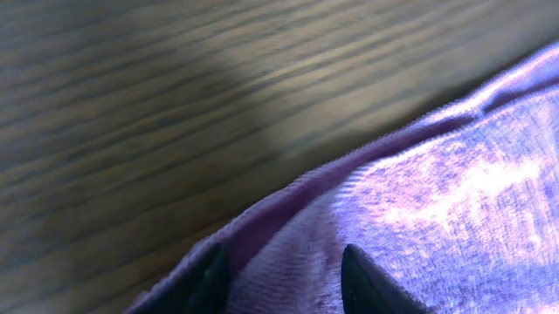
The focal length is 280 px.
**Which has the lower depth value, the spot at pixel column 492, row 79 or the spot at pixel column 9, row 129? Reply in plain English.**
The spot at pixel column 9, row 129 sits closer.

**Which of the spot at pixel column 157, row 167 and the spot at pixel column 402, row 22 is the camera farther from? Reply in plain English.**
My answer is the spot at pixel column 402, row 22.

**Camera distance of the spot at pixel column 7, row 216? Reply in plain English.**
About 8.6 cm.

